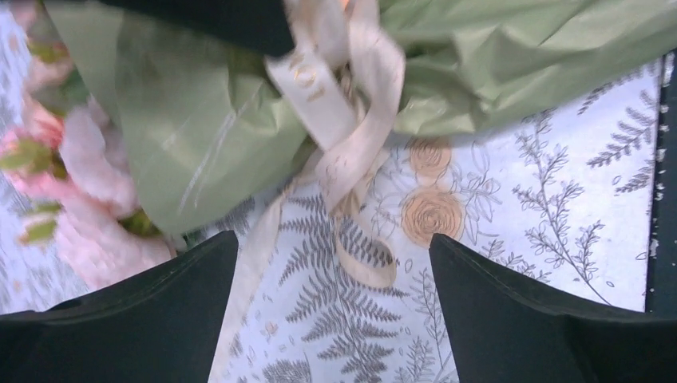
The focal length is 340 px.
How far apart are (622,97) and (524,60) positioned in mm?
79

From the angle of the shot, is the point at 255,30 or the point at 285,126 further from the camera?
the point at 285,126

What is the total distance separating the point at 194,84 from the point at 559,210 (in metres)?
0.206

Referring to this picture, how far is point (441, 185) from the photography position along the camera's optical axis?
0.217 meters

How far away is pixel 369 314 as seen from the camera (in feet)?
0.802

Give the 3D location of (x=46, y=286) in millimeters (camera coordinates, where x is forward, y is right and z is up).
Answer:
(390, -337, -105)

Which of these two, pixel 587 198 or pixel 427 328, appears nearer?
pixel 587 198

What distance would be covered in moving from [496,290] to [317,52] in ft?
0.412

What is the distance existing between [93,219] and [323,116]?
0.157 m

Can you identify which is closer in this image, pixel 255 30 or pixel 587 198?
pixel 255 30

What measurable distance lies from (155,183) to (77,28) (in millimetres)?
98

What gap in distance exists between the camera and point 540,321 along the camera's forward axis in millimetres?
69

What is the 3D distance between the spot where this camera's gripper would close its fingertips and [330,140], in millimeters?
53

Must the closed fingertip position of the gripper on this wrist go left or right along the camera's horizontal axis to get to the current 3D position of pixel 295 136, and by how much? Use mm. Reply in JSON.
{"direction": "left", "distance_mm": 21}

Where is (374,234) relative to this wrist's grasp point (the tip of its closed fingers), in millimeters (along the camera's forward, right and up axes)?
(88, 26, -9)

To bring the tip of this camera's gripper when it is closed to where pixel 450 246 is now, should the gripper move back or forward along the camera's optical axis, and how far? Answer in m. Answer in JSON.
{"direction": "back", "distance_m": 0.025}

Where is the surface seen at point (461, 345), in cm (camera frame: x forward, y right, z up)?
(11.3, 4.0, -5.0)

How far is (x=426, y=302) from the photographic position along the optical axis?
22.8cm

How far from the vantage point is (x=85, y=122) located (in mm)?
196

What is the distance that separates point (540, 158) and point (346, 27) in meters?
0.132

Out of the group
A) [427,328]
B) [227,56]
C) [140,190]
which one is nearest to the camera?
[227,56]

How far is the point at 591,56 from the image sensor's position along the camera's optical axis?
0.143m

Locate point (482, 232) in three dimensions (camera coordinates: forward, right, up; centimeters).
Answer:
(21.1, 8.8, -2.3)

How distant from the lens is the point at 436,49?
15.2 centimetres

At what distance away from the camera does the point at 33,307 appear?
15.91 inches

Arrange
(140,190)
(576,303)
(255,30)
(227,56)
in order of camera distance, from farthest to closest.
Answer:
(140,190) → (227,56) → (255,30) → (576,303)

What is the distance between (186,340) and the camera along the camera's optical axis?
0.327 ft
